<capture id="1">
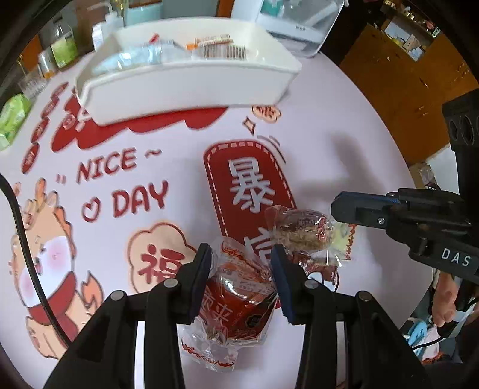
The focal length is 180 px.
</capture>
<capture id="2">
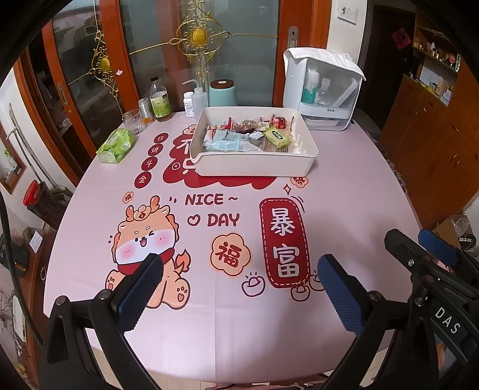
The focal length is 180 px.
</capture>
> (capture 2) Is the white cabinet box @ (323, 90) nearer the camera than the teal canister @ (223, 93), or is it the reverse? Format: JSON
{"result": "white cabinet box"}
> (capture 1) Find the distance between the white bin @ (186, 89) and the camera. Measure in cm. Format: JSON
{"result_cm": 19.8}
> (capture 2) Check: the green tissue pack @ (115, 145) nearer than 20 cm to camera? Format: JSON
{"result": false}
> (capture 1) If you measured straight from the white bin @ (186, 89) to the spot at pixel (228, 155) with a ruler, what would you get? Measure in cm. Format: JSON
{"result_cm": 10.5}
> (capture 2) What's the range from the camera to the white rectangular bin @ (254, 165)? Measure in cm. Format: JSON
{"result_cm": 43.6}
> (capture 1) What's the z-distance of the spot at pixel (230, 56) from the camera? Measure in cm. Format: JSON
{"result_cm": 21.4}
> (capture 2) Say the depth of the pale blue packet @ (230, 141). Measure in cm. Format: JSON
{"result_cm": 39.6}
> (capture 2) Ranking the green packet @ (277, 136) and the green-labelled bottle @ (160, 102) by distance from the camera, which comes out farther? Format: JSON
{"result": "green-labelled bottle"}
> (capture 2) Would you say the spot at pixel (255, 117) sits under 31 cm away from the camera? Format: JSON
{"result": false}
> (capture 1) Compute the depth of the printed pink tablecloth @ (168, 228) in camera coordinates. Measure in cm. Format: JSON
{"result_cm": 18.1}
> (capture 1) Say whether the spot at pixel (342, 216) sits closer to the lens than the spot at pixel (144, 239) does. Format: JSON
{"result": true}
